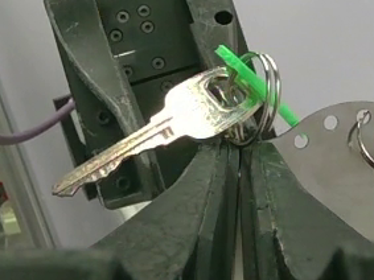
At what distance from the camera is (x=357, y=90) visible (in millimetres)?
721

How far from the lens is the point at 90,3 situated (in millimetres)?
254

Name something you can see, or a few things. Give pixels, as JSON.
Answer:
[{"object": "silver key", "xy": [152, 132]}]

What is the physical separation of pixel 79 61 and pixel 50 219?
61.4 centimetres

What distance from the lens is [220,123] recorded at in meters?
0.14

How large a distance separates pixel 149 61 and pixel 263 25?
1.552ft

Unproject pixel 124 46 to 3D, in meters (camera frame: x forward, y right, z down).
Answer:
(0.265, -0.028, -0.043)

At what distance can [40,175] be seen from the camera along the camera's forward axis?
80.7cm

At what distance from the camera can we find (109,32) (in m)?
0.27

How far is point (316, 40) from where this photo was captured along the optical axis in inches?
27.92

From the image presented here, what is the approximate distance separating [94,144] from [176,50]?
0.184 feet

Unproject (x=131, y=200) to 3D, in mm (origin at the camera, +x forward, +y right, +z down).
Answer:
(258, -23, 26)

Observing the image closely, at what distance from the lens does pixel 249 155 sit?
132 millimetres

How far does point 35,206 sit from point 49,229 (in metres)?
0.04

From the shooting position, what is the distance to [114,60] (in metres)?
0.24
